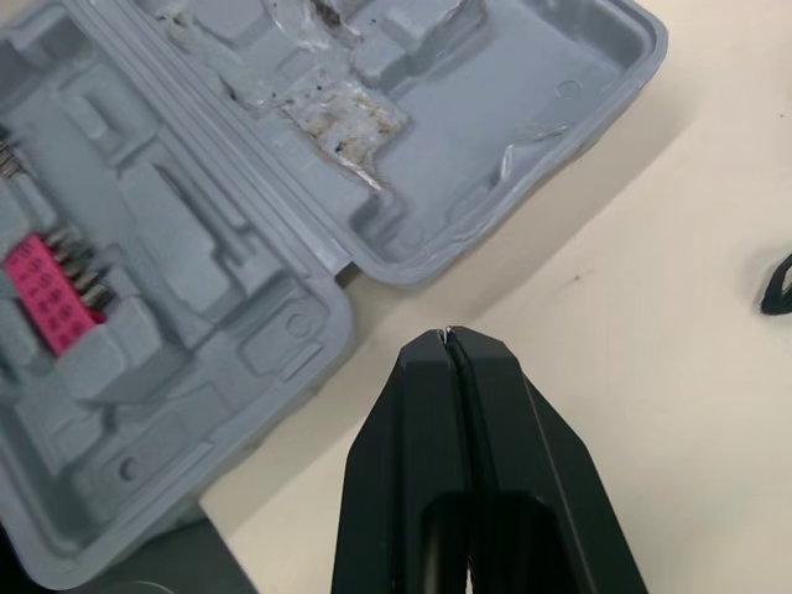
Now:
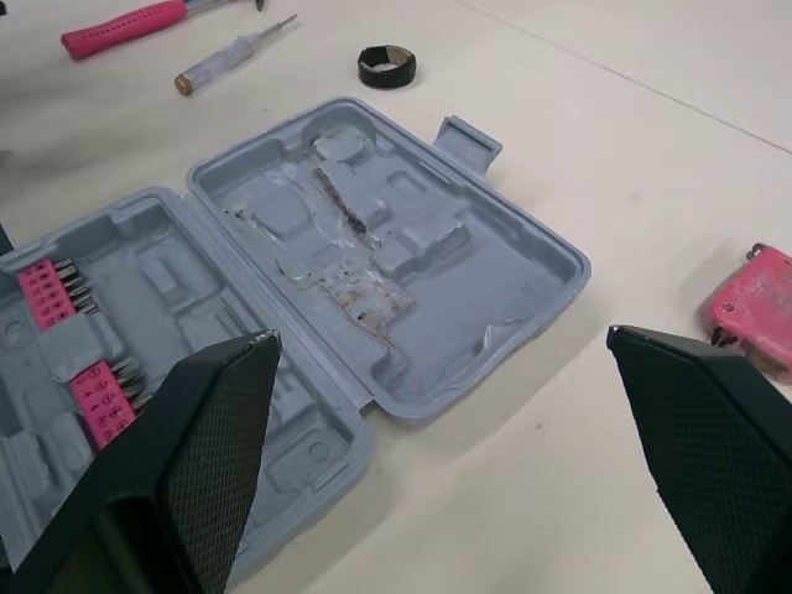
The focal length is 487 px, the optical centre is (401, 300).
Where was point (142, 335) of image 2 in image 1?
[81, 198]
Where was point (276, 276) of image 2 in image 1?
[225, 102]
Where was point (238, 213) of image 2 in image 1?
[176, 18]
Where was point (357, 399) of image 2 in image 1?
[331, 261]
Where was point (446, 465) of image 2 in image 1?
hidden
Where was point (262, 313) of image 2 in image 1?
[208, 157]
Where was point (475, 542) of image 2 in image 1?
hidden
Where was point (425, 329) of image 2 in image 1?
[424, 158]
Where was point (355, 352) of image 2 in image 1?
[331, 197]
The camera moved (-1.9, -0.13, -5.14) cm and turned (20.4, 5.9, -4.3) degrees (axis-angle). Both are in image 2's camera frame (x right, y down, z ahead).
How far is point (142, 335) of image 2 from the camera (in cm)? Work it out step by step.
Same point in image 1: (81, 198)
Lens distortion: small
Without the rotation = (81, 198) rotated by (-20.4, -5.9, 4.3) degrees = (14, 345)
Parallax in x = 14 - 142 = -128 px
Pixels from centre = 14 - 401 = -387 px
Depth = (focal length * move right - pixels from centre * move ahead) / parallax = (487 * (-1.9) - (-387) * (-5.14)) / (-128) = (-925.3 - 1989.18) / (-128) = -2914.48 / (-128) = 22.8 cm
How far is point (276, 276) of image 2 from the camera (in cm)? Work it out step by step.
Same point in image 1: (225, 102)
Lens distortion: small
Without the rotation = (225, 102) rotated by (-20.4, -5.9, 4.3) degrees = (191, 268)
Parallax in x = 191 - 276 = -85 px
Pixels from centre = 191 - 401 = -210 px
Depth = (focal length * move right - pixels from centre * move ahead) / parallax = (487 * (-1.9) - (-210) * (-5.14)) / (-85) = (-925.3 - 1079.4) / (-85) = -2004.7 / (-85) = 23.6 cm
